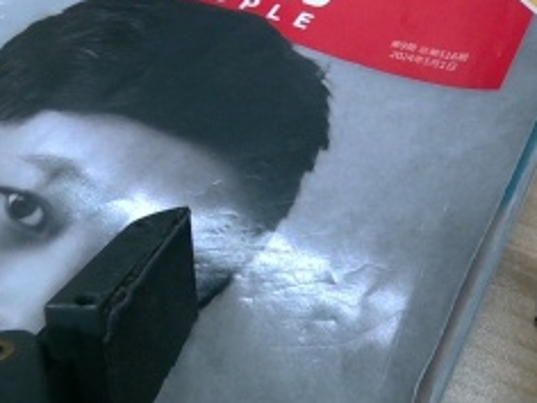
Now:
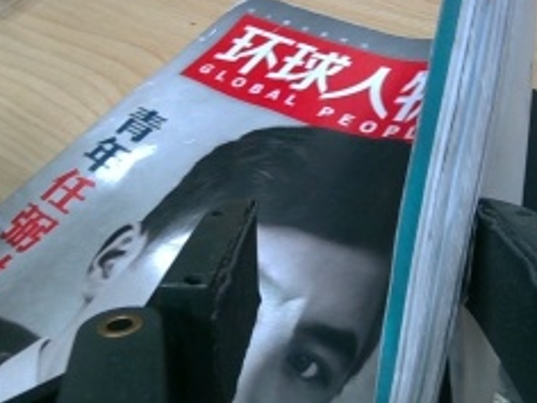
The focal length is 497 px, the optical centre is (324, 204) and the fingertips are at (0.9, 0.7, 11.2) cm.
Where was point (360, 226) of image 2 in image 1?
[204, 116]
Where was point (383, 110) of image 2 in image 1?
out of view
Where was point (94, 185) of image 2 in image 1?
out of view
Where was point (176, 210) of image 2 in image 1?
out of view
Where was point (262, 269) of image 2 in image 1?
[78, 169]
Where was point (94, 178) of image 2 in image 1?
out of view
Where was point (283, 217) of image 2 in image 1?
[107, 103]
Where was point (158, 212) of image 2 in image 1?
out of view
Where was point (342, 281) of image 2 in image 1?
[178, 183]
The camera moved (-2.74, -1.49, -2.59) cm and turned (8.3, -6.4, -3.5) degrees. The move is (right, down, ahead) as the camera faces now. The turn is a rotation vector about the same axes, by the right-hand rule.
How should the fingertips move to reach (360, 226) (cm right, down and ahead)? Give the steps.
Same point in image 1: (204, 116)
Lens distortion: small
With the camera's turn undone = (204, 116) rotated by (-8.3, 6.4, 3.5) degrees = (266, 185)
Disparity in x = 266 - 360 = -94 px
Pixels from centre = 266 - 324 = -58 px
Depth = (focal length * move right - pixels from centre * move ahead) / disparity = (497 * (-2.74) - (-58) * (-2.59)) / (-94) = (-1361.78 - 150.22) / (-94) = -1512 / (-94) = 16.1 cm
Right of the camera = (x - centre x) * depth / focal length = (360 - 324) * 16.1 / 497 = 1.2 cm
Down from the camera = (y - centre y) * depth / focal length = (226 - 204) * 16.1 / 497 = 0.7 cm
Offset = (right, down, depth) - fingertips = (1.2, 0.7, 16.1) - (0.9, 0.7, 11.2) = (0.3, 0.0, 4.9) cm
Between the fingers? no
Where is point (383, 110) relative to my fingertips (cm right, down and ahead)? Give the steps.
Same point in image 1: out of view, so can't triangulate
Depth: about 19.2 cm
Right of the camera = (x - centre x) * depth / focal length = (383 - 324) * 19.2 / 497 = 2.3 cm
Down from the camera = (y - centre y) * depth / focal length = (110 - 204) * 19.2 / 497 = -3.6 cm
Offset = (right, down, depth) - fingertips = (2.3, -3.6, 19.2) - (0.9, 0.7, 11.2) = (1.4, -4.3, 8.0) cm
Between the fingers? no
